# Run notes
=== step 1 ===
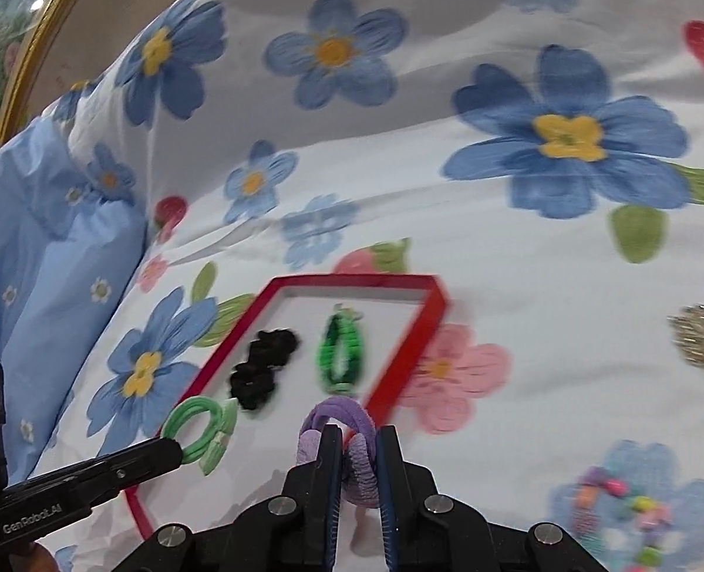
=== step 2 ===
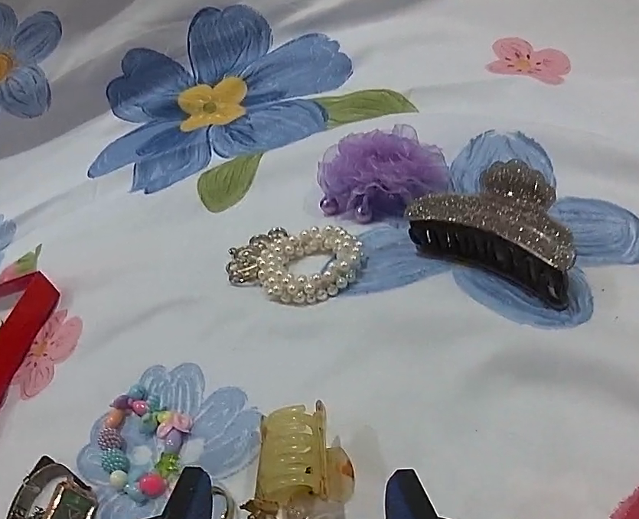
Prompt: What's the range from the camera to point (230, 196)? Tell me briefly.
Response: From the lens, point (230, 196) is about 34.5 cm away.

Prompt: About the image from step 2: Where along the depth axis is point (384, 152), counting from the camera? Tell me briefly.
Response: The depth of point (384, 152) is 28.6 cm.

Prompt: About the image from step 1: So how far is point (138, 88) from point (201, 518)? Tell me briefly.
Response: Going straight from point (138, 88) to point (201, 518) covers 63.6 cm.

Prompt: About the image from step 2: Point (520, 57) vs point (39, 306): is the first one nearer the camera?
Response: nope

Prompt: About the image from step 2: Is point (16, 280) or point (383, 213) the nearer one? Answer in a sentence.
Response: Measured from the camera, the closer of point (16, 280) and point (383, 213) is point (383, 213).

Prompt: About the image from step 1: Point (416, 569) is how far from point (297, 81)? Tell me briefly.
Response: The Euclidean distance from point (297, 81) to point (416, 569) measures 50.3 cm.

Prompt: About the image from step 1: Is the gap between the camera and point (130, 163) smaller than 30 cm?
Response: nope

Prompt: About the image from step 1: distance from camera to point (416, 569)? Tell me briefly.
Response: Point (416, 569) has a depth from the camera of 5.8 cm.

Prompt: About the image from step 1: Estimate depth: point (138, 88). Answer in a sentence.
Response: Seen from the camera, point (138, 88) lies at a depth of 47.4 cm.

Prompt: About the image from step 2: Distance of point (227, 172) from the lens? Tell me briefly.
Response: The camera depth at point (227, 172) is 36.1 cm.

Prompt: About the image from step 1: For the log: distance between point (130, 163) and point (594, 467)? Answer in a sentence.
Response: In the real scene, point (130, 163) and point (594, 467) are separated by 80.8 cm, point to point.

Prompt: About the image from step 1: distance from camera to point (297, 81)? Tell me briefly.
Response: The z-distance from the camera to point (297, 81) is 42.4 cm.

